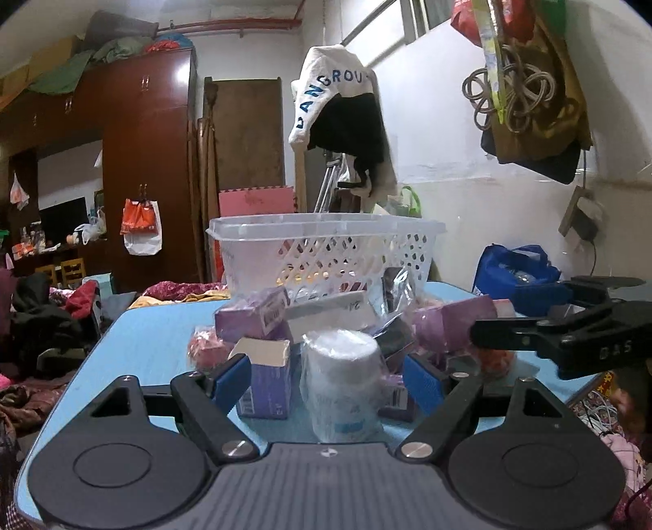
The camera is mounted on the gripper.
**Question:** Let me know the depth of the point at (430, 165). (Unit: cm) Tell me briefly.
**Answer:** The z-distance from the camera to the point at (430, 165) is 111.1 cm.

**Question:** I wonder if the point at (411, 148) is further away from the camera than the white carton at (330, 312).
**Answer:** yes

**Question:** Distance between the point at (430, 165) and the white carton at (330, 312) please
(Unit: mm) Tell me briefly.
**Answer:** As the crow flies, the point at (430, 165) to the white carton at (330, 312) is 1090 mm.

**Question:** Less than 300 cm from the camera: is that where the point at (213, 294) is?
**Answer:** yes

